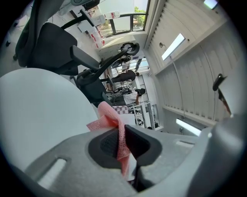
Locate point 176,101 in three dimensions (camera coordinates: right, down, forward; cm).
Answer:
(240.0, 22.1, 210.0)

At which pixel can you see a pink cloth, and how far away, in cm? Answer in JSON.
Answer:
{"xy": [112, 119], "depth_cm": 10.6}

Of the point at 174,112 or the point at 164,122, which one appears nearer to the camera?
the point at 174,112

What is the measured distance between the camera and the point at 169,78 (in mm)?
2280

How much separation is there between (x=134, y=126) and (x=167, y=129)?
14.352 feet

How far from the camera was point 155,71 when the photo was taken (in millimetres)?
3266

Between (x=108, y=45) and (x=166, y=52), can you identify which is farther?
(x=108, y=45)

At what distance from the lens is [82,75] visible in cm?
58.8

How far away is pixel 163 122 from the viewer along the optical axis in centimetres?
311.3

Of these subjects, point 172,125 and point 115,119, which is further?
point 172,125

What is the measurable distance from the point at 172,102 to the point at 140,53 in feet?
13.762

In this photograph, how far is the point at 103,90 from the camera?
1082mm

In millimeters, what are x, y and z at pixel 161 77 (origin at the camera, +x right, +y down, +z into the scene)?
(2131, -1117, 2846)

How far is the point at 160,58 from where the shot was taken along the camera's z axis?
252.6cm

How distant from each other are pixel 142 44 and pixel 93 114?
4702 mm

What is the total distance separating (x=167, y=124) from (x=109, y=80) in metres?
4.048

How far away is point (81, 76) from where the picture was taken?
0.577m

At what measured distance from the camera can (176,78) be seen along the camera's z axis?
1866 millimetres
